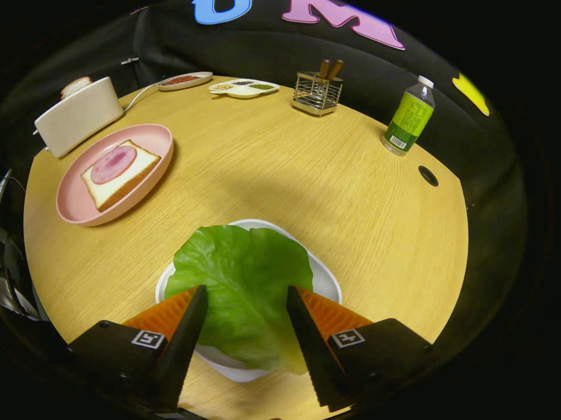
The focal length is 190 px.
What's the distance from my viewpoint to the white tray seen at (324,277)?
Depth: 165 mm.
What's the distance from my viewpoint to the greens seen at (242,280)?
Depth: 133 mm.
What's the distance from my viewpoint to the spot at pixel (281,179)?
Depth: 230 mm.
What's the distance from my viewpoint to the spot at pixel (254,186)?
Depth: 218 mm.
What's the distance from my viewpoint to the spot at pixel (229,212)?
Depth: 194 mm.
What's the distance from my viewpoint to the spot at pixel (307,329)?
Depth: 88 mm.
